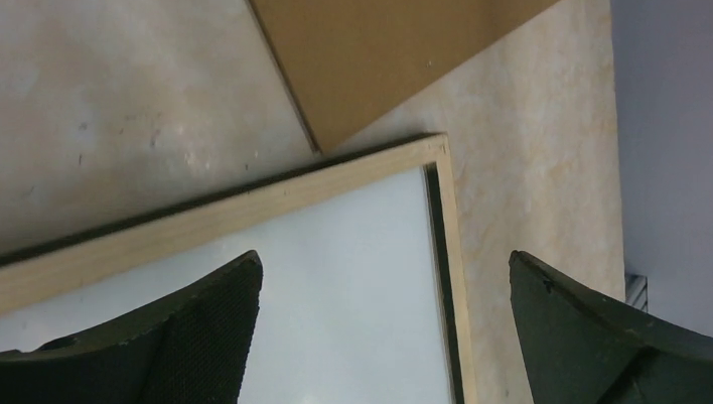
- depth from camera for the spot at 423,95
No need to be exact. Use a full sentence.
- From the viewpoint of this photo, the spot at 423,95 is 28 centimeters away.
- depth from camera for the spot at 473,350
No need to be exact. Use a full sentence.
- From the viewpoint of this photo, the spot at 473,350 is 35 centimeters away.
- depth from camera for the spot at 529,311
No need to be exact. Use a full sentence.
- From the viewpoint of this photo, the spot at 529,311 is 12 centimeters away.
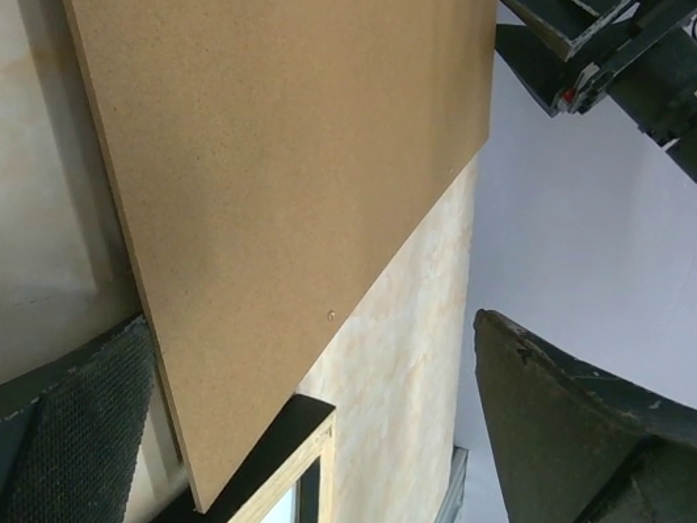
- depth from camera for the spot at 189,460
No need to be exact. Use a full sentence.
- From the viewpoint of this photo, the spot at 189,460 is 17 centimeters away.
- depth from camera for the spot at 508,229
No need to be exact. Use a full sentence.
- From the viewpoint of this photo, the spot at 508,229 is 57 centimeters away.
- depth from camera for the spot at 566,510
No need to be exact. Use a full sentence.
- From the viewpoint of this photo, the spot at 566,510 is 10 centimeters away.
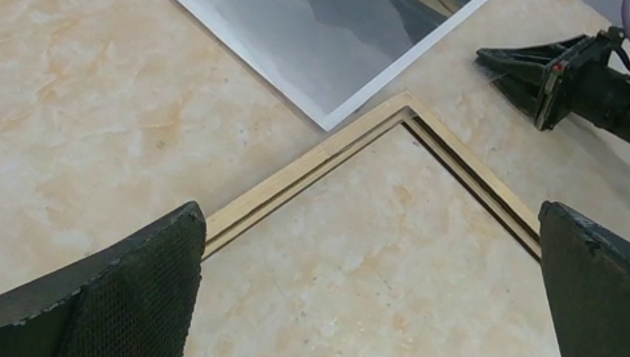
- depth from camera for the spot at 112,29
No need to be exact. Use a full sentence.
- From the viewpoint of this photo, the spot at 112,29 is 51 centimeters away.
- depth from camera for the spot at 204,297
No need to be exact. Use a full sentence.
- From the viewpoint of this photo, the spot at 204,297 is 41 centimeters away.
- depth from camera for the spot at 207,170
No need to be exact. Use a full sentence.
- From the viewpoint of this photo, the spot at 207,170 is 46 centimeters away.
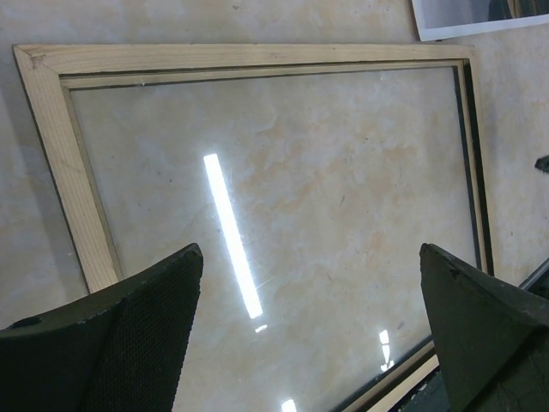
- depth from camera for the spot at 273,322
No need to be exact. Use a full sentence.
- From the viewpoint of this photo, the spot at 273,322 is 30 centimeters away.
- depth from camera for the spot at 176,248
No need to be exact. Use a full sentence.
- From the viewpoint of this photo, the spot at 176,248 is 26 centimeters away.
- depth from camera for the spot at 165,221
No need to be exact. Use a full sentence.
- From the viewpoint of this photo, the spot at 165,221 is 25 centimeters away.
